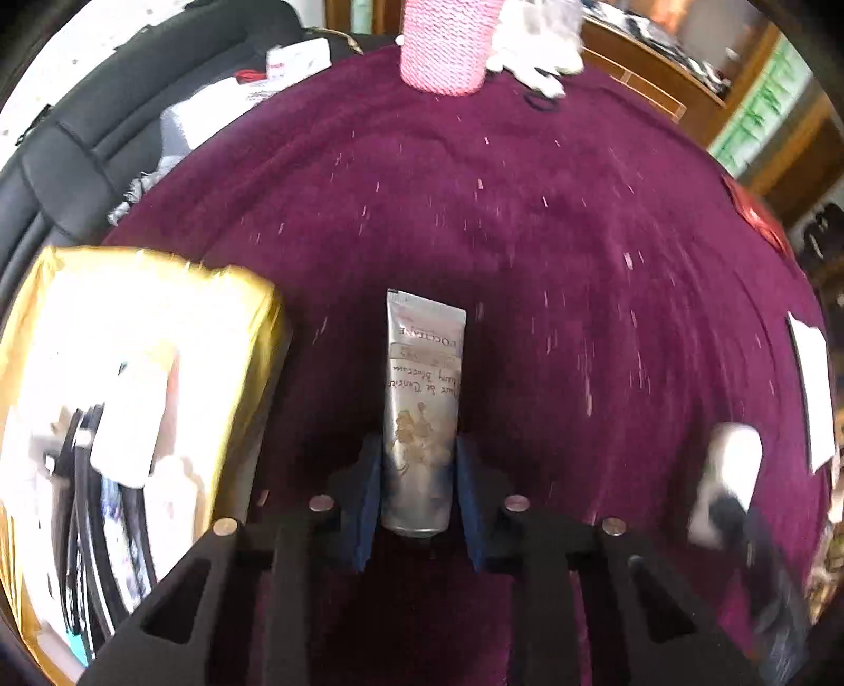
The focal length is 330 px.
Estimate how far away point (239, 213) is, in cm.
15.2
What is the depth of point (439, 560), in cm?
10.9
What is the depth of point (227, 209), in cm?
15.3
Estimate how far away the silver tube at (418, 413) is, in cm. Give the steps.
Real size ~ 2.6 cm
Edges: (385, 413), (457, 415)
Size in pixels = sqrt((457 - 385)**2 + (415 - 413)**2) = 72 px
Depth = focal length * real size / size in pixels = 330 * 2.6 / 72 = 11.9 cm
